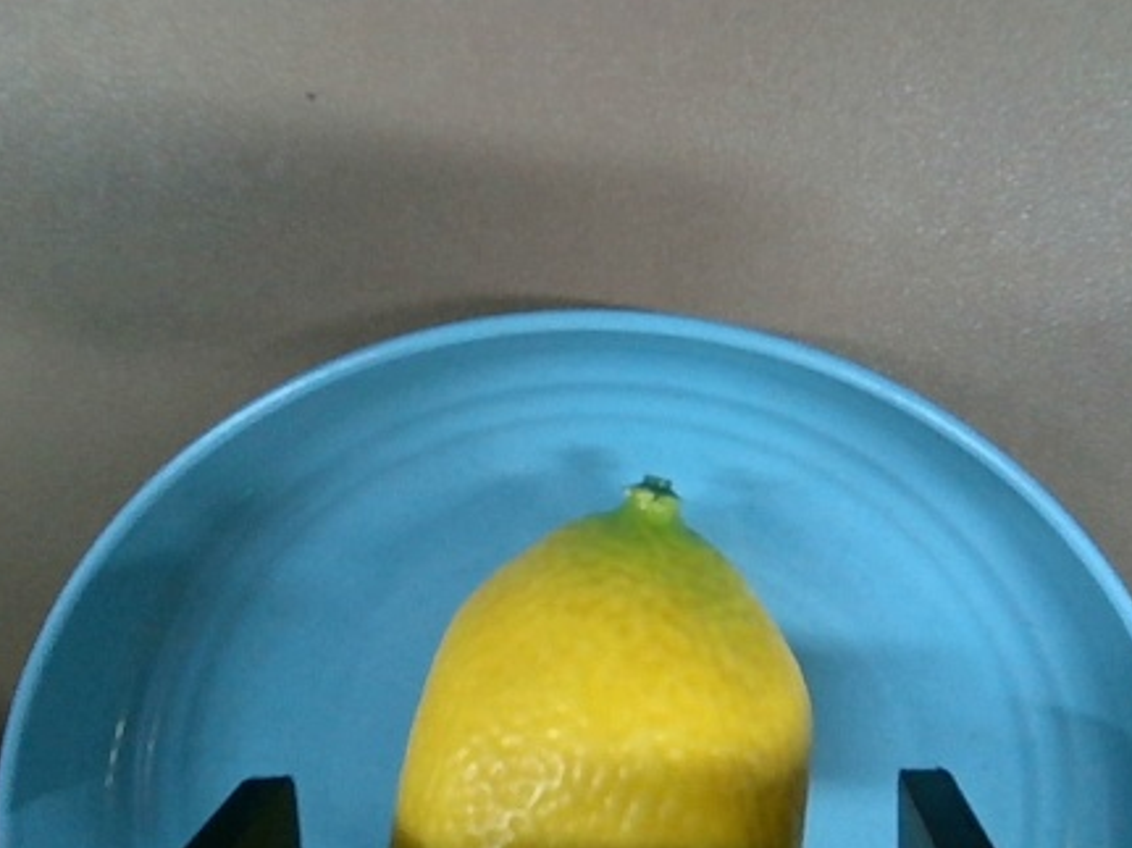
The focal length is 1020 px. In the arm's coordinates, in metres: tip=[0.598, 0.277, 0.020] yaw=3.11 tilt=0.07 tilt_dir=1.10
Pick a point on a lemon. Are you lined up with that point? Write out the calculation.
Lemon: at (602, 765)
Spot straight below the gripper: (601, 786)
Gap right in the image ≈ 0.003 m
Gap up in the image ≈ 0.025 m
Image right, in the arm's axes = (cos(yaw), sin(yaw)) = (cos(3.11), sin(3.11)) = (-1.000, 0.032)
Image up, in the arm's axes = (-sin(yaw), cos(yaw)) = (-0.032, -1.000)
Move = gap right × image right + gap up × image up = 0.003 × (-1.000, 0.032) + 0.025 × (-0.032, -1.000) = (-0.004, -0.025) m
New position = tip + move = (0.598, 0.277) + (-0.004, -0.025) = (0.594, 0.252) m
Length of the move = √((-0.004)² + (-0.025)²) = 0.025 m
Lined up (within 0.02 m)? 0.025 ≥ 0.02, so no
